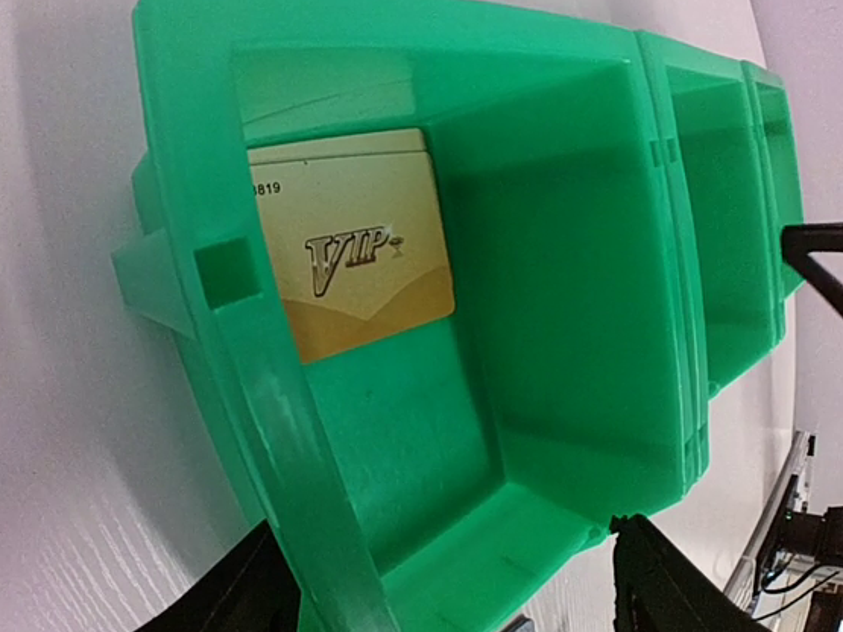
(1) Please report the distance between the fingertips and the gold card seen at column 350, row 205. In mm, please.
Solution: 95
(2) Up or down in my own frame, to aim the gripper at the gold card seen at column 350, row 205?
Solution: up
